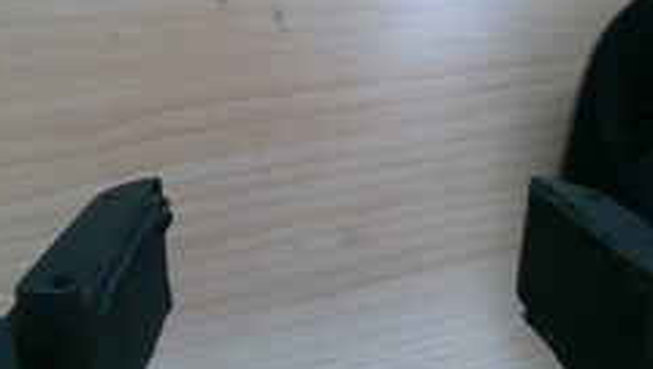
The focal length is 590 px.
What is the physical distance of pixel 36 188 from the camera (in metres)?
0.167

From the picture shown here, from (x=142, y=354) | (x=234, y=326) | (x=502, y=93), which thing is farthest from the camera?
(x=502, y=93)

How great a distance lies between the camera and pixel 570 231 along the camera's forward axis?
89mm

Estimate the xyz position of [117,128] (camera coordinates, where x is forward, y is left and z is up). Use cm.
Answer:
(18.5, 6.7, 1.8)

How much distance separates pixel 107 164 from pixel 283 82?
6.8 centimetres

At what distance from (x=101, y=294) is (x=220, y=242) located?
3.79 inches

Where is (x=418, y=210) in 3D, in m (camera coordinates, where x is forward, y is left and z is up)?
(0.186, -0.028, -0.008)

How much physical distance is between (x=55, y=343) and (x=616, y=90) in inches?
7.30

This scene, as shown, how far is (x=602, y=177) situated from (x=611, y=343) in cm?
11.1

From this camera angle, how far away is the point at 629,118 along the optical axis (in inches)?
8.33

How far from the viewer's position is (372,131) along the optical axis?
0.202 metres

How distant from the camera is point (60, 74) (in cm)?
19.4

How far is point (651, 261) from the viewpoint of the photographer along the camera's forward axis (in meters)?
0.076

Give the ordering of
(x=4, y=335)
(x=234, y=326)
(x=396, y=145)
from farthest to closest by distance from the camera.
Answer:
(x=396, y=145) > (x=234, y=326) > (x=4, y=335)

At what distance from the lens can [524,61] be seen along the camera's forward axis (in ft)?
0.782

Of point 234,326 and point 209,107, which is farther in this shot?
point 209,107

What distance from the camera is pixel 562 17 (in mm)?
260

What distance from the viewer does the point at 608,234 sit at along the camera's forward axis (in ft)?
0.272

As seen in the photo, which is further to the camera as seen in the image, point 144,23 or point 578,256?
point 144,23

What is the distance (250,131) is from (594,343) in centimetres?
13.2

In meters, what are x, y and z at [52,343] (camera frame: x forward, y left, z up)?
(0.067, 0.032, -0.019)

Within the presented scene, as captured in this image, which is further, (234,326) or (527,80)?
(527,80)

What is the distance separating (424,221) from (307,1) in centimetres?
10.9
